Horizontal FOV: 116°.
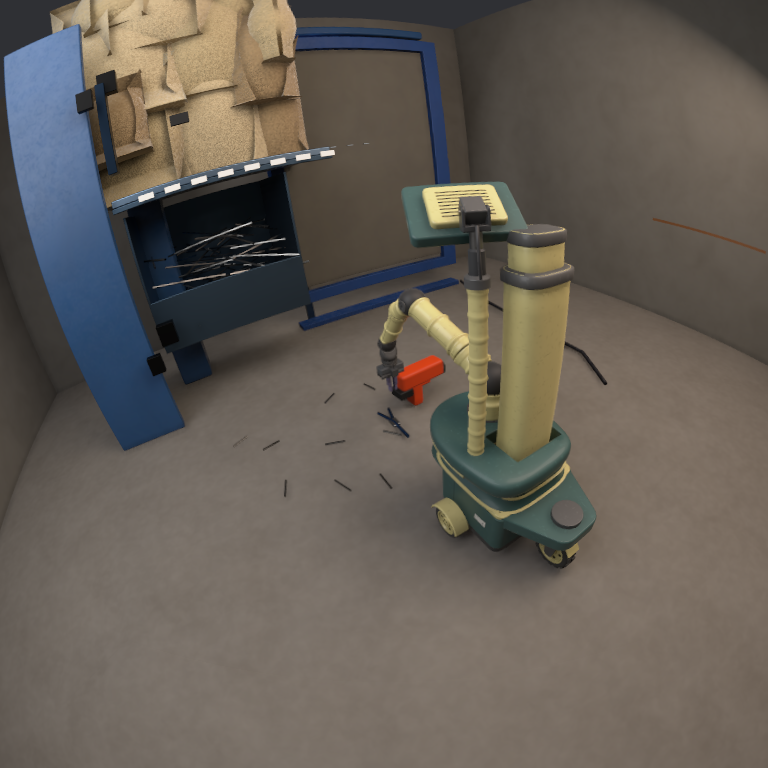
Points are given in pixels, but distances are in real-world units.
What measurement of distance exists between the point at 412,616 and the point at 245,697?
57.9 cm

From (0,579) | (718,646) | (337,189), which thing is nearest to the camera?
(718,646)

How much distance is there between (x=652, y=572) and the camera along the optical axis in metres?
0.95

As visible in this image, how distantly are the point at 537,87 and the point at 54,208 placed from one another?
378.9cm

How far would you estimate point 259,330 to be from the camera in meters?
3.11

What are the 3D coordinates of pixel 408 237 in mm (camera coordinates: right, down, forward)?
(215, -1288, 3166)

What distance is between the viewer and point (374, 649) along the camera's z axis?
92.8 cm

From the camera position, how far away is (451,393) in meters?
1.99

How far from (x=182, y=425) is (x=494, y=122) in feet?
13.02

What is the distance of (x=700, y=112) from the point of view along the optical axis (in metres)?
1.47

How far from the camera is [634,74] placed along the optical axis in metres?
1.73

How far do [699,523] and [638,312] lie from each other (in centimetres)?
212.6

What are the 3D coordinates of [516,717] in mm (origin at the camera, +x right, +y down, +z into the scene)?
(350, 882, 685)

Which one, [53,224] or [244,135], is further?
[244,135]

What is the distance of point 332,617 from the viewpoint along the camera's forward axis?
1032 millimetres

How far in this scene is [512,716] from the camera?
690mm

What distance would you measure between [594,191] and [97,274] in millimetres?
3607

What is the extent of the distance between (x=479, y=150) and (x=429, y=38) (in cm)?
144.7

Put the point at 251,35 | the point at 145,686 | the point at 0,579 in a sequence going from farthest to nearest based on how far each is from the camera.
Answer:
the point at 251,35 > the point at 0,579 > the point at 145,686

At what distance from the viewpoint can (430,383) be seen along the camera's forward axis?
6.878ft

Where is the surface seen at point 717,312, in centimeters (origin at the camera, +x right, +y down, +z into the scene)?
(249.6, -53.5, 203.1)

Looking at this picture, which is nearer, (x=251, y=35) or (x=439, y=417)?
(x=439, y=417)

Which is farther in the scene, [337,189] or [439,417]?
[337,189]
